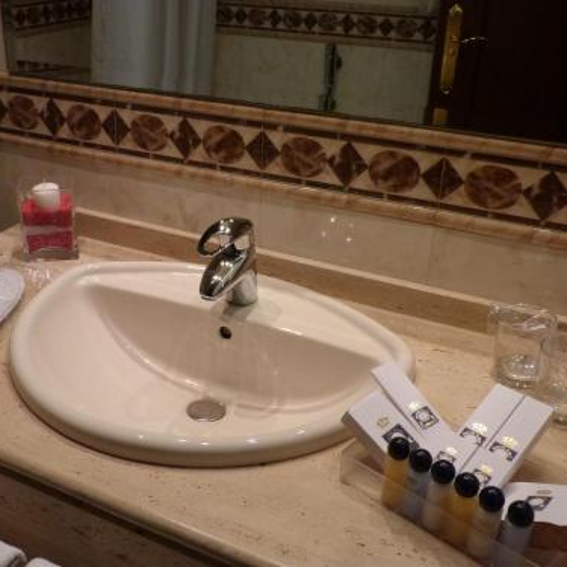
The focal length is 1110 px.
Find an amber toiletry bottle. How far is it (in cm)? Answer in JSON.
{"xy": [395, 474], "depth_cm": 115.3}
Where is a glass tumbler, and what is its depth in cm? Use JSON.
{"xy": [519, 342], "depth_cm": 137.7}
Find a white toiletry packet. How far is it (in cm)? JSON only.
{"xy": [422, 416], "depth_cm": 121.1}
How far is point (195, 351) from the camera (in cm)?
149.2
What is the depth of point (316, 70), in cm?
146.2
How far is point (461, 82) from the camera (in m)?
1.383
